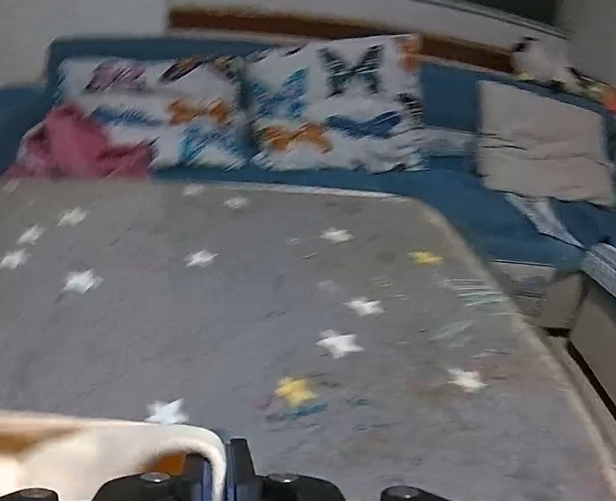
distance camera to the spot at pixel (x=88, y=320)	0.34 meters
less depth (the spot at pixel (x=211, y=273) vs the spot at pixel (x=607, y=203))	The spot at pixel (x=211, y=273)
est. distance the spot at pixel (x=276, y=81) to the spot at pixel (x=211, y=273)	1.46 meters
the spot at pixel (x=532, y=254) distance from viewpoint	1.50 meters
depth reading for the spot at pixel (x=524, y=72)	2.05 meters
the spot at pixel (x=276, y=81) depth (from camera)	1.75 meters
